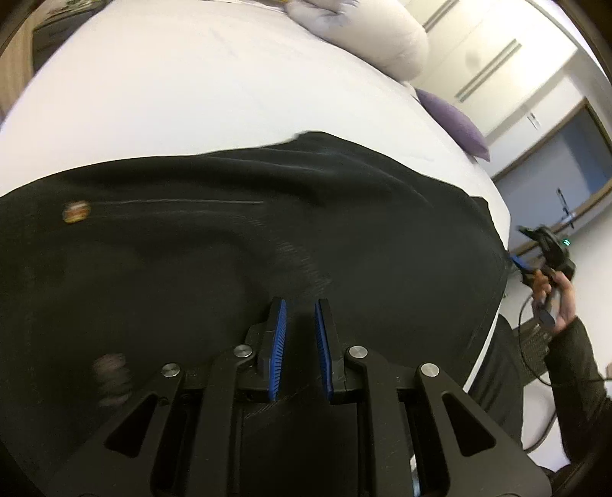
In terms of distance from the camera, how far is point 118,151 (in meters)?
0.13

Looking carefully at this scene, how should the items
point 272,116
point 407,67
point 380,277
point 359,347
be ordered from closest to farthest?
point 359,347 < point 380,277 < point 272,116 < point 407,67

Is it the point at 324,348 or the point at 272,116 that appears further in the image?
the point at 272,116

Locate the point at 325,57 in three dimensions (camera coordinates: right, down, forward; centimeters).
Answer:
(6.8, -53.0, 48.8)

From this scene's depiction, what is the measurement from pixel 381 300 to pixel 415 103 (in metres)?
0.99

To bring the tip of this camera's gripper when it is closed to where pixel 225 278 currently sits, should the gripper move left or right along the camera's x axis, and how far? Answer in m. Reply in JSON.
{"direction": "left", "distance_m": 0.039}

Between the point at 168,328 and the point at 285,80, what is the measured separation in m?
0.35

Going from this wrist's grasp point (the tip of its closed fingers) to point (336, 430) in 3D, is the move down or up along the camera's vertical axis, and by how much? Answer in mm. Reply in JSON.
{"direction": "down", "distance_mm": 64}

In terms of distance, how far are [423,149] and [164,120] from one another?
494 mm

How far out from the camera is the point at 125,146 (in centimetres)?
13.1

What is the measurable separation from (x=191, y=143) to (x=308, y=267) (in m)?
0.13

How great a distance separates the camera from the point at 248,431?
0.09m

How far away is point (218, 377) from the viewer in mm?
63

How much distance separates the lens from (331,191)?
176 mm

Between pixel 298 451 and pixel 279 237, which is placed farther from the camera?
pixel 279 237

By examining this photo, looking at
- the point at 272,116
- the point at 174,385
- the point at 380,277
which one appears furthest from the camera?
the point at 272,116

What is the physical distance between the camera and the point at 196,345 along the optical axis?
3.85 inches

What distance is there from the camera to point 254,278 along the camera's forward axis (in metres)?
0.12

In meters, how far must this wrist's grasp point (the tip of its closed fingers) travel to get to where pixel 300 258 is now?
0.03

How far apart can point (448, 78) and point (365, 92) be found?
2503 mm

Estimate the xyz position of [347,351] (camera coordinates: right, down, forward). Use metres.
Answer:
(0.017, 0.037, 0.079)

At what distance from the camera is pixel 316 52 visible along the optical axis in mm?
483

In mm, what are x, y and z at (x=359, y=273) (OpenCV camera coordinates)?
(40, 16, 159)

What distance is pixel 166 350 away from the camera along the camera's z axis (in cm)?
9.1

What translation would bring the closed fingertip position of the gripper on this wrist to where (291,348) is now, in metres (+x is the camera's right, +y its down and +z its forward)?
(-0.005, 0.017, -0.013)

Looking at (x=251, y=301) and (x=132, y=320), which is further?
(x=251, y=301)

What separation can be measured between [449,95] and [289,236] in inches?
116.34
